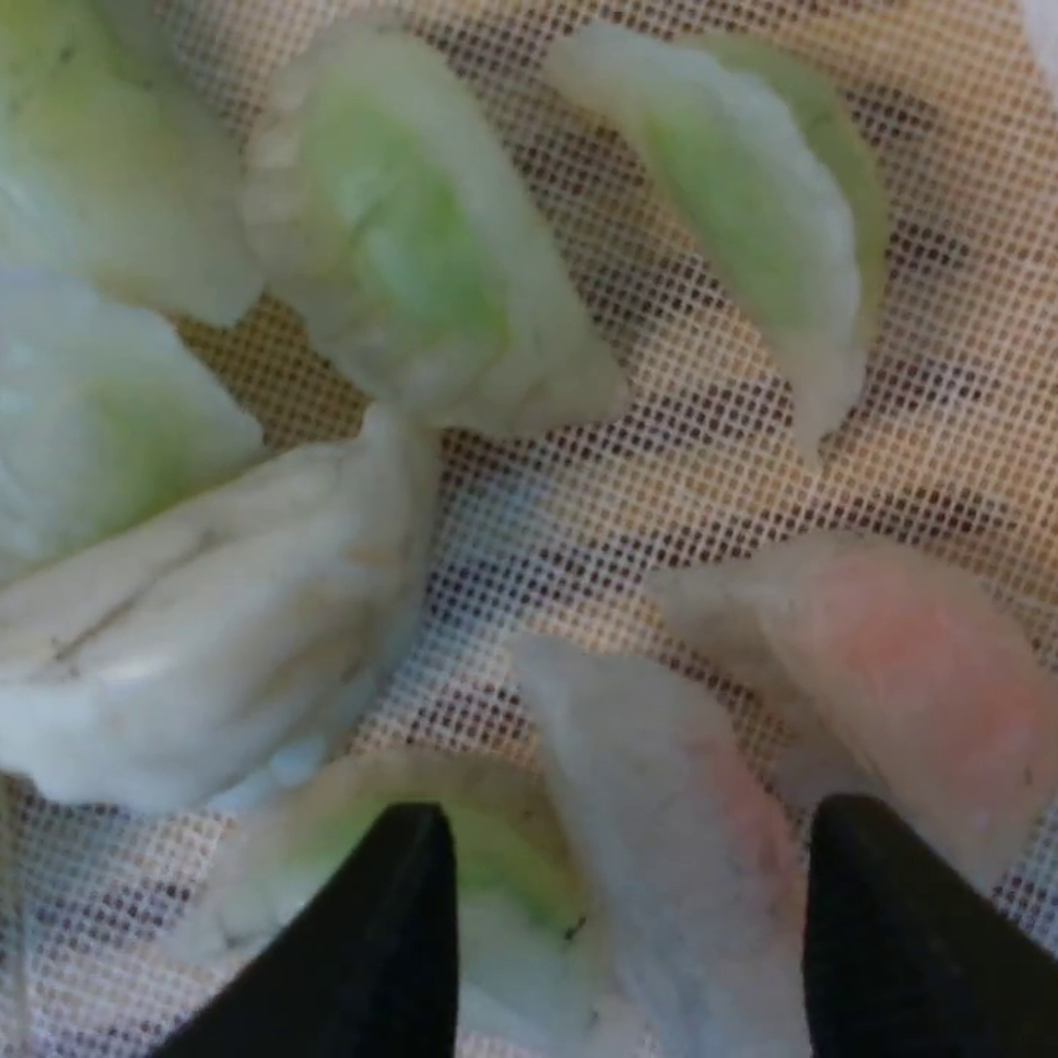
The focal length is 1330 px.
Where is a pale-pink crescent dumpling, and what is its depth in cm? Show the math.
Pixel: (692, 839)
Endpoints: (586, 876), (781, 806)
Span in the image = √((781 - 586)² + (876 - 806)²) = 207 px
Actual span ≈ 2.0 cm
Depth = focal length × actual span / span in the image = 1330 × 2.0 / 207 = 12.9 cm
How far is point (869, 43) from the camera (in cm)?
13.8
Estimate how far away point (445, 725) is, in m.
0.144
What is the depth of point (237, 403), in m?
0.140
